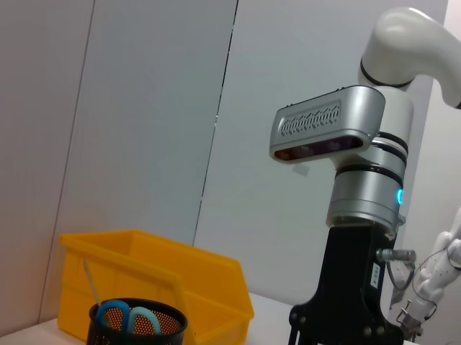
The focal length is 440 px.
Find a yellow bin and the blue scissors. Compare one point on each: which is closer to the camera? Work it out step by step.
Yellow bin: pixel (132, 264), depth ~ 49.6 cm
Blue scissors: pixel (128, 315), depth ~ 34.9 cm
Comparison: 34.9 < 49.6
Closer to the camera: blue scissors
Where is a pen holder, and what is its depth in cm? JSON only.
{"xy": [173, 321], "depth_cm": 40.6}
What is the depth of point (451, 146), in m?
2.379
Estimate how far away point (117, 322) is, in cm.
40.6
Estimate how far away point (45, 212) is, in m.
0.550
